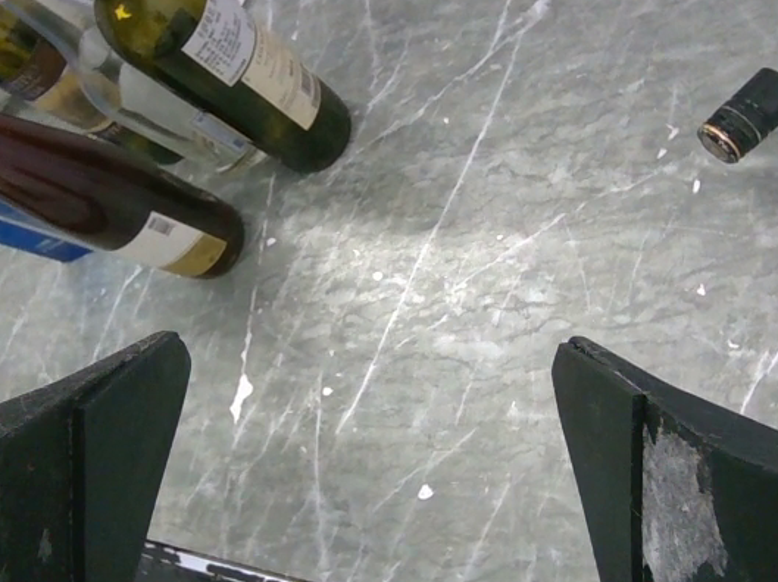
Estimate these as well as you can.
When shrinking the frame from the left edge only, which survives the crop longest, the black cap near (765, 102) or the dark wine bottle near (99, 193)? The black cap
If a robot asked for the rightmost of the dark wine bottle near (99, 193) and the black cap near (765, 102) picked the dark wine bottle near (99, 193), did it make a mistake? Yes
